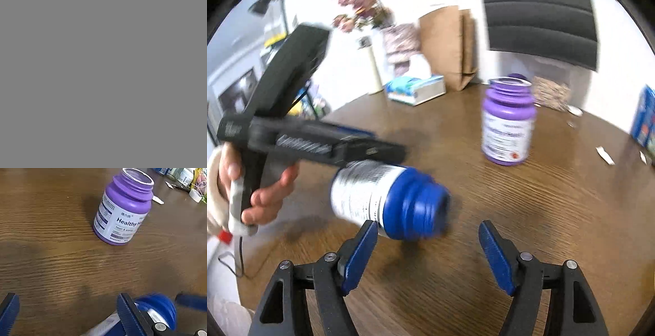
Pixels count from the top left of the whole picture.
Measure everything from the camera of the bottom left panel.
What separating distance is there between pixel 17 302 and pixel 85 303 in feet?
0.266

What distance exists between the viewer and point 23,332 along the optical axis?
0.124 metres

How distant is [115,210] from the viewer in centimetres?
19.0

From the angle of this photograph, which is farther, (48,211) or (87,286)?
(48,211)

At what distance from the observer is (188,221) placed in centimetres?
37.8

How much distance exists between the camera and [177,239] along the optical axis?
30.3 cm

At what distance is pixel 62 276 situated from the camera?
6.83 inches

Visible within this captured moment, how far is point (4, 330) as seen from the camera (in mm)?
72

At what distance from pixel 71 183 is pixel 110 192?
14.4 centimetres

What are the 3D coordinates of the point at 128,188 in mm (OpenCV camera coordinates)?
(31, -72, 173)

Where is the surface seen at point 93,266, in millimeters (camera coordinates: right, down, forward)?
(-12, 18, 196)

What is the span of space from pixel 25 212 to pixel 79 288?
0.139 m

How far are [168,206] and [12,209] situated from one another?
0.355m

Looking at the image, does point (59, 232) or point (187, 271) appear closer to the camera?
point (59, 232)

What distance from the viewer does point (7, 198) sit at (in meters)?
0.217

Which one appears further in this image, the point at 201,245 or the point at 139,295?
the point at 201,245

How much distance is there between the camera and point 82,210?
25.1 cm

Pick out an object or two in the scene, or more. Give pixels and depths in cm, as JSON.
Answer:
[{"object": "open purple bottle", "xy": [123, 210], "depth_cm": 18.4}]
